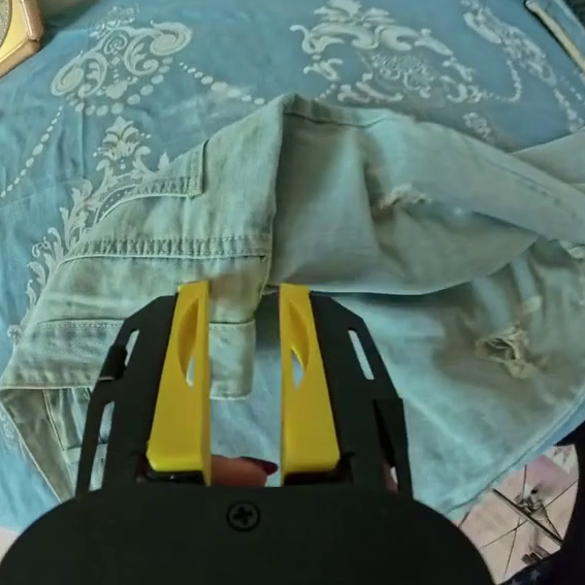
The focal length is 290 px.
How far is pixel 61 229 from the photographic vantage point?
0.989 ft

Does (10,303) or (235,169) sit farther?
(10,303)

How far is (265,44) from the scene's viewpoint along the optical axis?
1.223ft

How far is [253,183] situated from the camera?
226mm

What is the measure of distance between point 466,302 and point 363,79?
1.130ft

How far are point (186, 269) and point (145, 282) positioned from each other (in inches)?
1.45

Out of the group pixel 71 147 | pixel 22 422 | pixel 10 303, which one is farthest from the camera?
pixel 71 147

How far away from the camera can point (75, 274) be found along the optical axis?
0.686 ft

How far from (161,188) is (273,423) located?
9.84 inches

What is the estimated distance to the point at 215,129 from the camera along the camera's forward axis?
13.36 inches

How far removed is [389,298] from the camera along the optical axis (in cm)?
26.8

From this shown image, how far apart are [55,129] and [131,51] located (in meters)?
0.203

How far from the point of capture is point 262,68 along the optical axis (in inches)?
14.29

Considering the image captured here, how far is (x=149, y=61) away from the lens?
359 millimetres

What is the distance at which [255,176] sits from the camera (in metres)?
0.227

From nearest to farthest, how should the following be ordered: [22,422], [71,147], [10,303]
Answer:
1. [22,422]
2. [10,303]
3. [71,147]

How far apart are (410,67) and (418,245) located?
1.169 ft

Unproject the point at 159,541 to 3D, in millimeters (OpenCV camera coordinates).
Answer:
(-23, 47, 38)

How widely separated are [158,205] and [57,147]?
1.012 feet

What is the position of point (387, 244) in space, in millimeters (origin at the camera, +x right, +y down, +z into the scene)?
(87, -44, 259)

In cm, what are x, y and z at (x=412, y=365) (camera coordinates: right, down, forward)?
(11.2, 6.6, 25.6)

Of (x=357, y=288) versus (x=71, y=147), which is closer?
(x=357, y=288)
